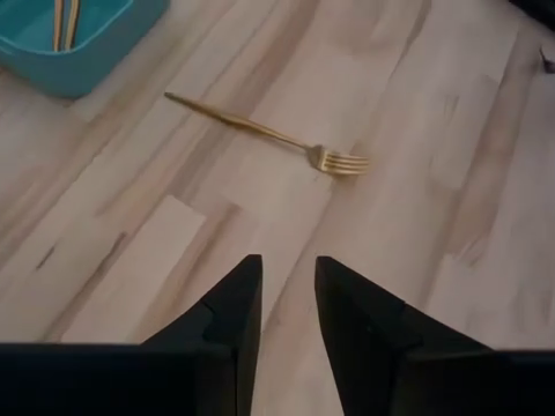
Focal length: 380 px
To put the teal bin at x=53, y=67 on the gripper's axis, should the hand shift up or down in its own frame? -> Up.
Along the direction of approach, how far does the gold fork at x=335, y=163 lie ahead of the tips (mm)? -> 285 mm.
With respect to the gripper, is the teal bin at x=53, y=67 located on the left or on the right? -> Left.
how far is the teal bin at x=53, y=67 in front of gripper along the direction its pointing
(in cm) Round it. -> 21 cm.
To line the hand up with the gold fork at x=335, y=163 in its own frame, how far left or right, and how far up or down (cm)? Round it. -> Right by 7 cm, down by 3 cm.
